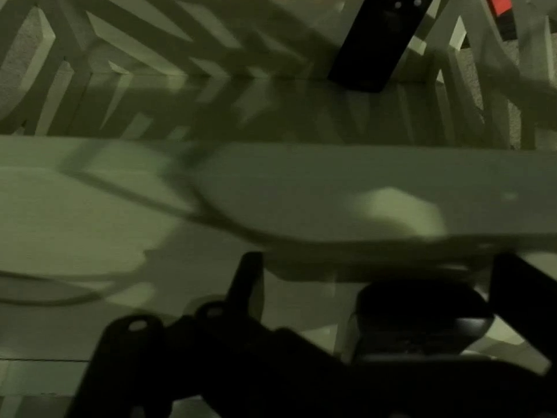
please estimate depth for the spot at pixel (138, 45)
In centimeters, please. No need to be exact. Digits only.
45
Which of the spot at pixel (552, 130) and the spot at pixel (78, 83) is the camera farther from?
spot at pixel (78, 83)
Quick one: the spot at pixel (442, 243) or the spot at pixel (286, 163), which is farther out from the camera?
spot at pixel (442, 243)
So how far away from us is the spot at pixel (315, 278) in this picture, in centimeters? No need to be exact. Digits only.
17
Please verify whether the lens is less than 20 cm from the spot at pixel (429, 212). (Y/N)
Y
